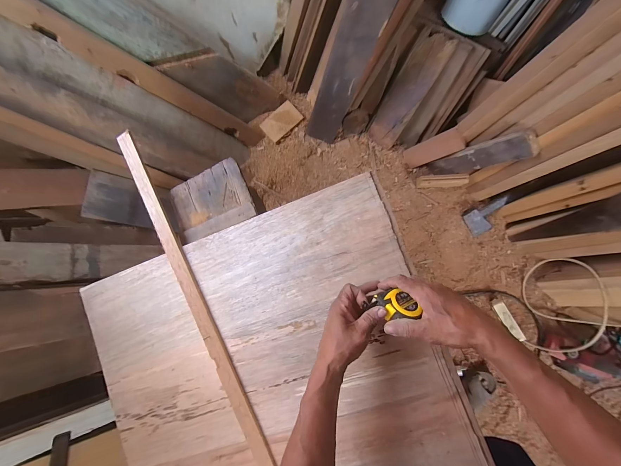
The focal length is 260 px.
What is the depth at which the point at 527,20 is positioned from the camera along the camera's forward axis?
2.737 feet

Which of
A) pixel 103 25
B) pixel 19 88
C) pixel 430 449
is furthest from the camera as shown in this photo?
pixel 103 25

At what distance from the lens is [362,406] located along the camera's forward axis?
494mm

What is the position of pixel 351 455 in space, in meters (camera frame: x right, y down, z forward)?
(0.077, 0.418, 0.489)

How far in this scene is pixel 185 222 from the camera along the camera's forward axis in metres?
0.608

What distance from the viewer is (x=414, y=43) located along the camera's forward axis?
873 mm

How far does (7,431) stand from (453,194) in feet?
4.731

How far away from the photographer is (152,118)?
856mm

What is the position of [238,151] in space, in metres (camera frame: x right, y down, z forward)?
(-0.307, -0.346, 1.114)

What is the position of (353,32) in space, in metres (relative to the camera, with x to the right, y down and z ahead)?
(0.120, -0.561, 0.728)

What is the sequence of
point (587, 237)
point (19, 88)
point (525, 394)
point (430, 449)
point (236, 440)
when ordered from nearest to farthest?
point (525, 394), point (430, 449), point (236, 440), point (19, 88), point (587, 237)

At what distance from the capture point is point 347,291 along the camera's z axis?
0.424 m

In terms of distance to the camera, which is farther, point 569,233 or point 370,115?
point 370,115

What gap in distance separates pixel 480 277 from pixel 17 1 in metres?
1.638

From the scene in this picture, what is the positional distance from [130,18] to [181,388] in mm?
980

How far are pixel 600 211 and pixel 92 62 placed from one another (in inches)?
57.94

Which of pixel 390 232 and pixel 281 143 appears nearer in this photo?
pixel 390 232

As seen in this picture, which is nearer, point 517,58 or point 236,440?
point 236,440

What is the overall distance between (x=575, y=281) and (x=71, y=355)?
152.0 centimetres

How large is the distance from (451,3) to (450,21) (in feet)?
0.153

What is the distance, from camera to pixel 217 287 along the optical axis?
1.820 ft

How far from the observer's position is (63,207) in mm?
744

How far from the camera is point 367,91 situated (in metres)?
1.035
